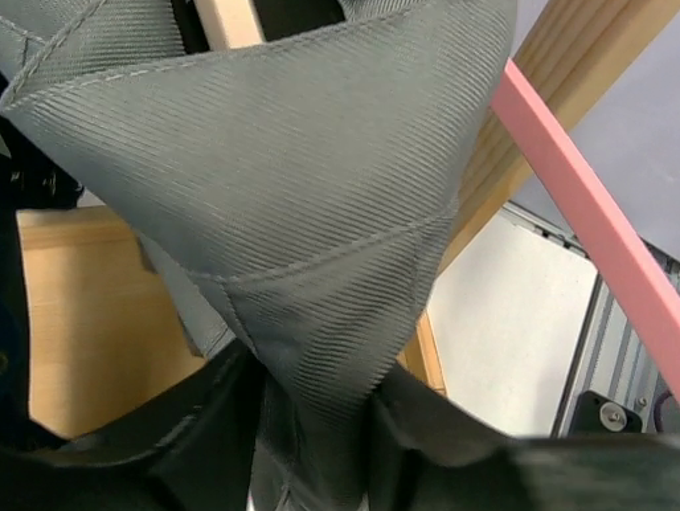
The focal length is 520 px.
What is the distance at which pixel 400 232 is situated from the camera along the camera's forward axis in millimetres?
90

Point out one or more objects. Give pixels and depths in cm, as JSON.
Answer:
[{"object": "skirt", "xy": [291, 182], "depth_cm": 8.2}]

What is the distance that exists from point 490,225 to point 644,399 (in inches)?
9.97

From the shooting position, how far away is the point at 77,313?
0.491 meters

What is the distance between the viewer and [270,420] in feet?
0.403

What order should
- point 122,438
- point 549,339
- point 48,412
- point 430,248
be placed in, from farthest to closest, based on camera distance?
1. point 549,339
2. point 48,412
3. point 430,248
4. point 122,438

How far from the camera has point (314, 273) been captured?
8.7cm

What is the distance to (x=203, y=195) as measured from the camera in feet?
0.263

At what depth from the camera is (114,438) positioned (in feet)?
0.238

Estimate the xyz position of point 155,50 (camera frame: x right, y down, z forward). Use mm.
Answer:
(-32, -35, 91)

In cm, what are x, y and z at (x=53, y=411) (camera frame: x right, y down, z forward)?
(-25.7, 13.9, 45.1)

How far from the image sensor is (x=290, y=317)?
3.52 inches

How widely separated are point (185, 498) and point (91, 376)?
45.3 centimetres

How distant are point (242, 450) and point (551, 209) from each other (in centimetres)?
62.1

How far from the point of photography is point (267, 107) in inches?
3.08

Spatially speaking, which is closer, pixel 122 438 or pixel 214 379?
pixel 122 438

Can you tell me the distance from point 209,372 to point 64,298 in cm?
45.7

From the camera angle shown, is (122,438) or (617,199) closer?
(122,438)
